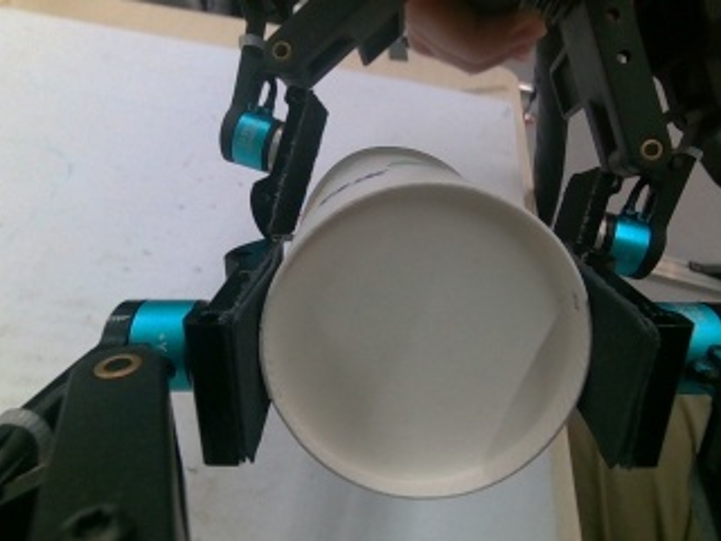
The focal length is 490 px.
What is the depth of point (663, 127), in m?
0.116
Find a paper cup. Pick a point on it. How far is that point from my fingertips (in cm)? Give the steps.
Where the fingertips would meet: pixel (411, 302), depth ≈ 11.4 cm
Paper cup: pixel (424, 332), depth ≈ 8.3 cm
Forward = object depth − fingertip depth = 8.3 − 11.4 = -3.1 cm
Right of the fingertips ≈ 0.0 cm
Down from the fingertips ≈ 0.3 cm
Distance = √(forward² + right² + down²) = √((-3.1)² + 0.0² + 0.3²) = 3.1 cm
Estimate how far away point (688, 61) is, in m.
0.119
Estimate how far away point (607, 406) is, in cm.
8.3
